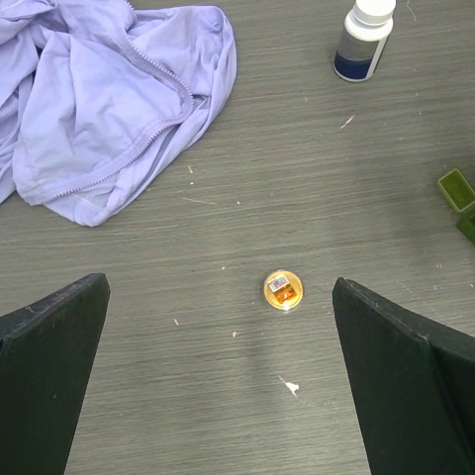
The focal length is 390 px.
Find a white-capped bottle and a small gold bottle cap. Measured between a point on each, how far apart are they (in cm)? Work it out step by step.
White-capped bottle: at (363, 40), depth ≈ 40.0 cm
Small gold bottle cap: at (283, 290), depth ≈ 35.9 cm
Difference across the image ≈ 27.1 cm
Depth difference = 40.0 - 35.9 = 4.1 cm
Straight-line distance = sqrt(difference across the image^2 + depth difference^2) = sqrt(27.1^2 + 4.1^2) = 27.4 cm
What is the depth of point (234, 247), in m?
0.39
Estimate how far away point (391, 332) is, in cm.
9.8
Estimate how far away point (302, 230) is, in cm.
39.4
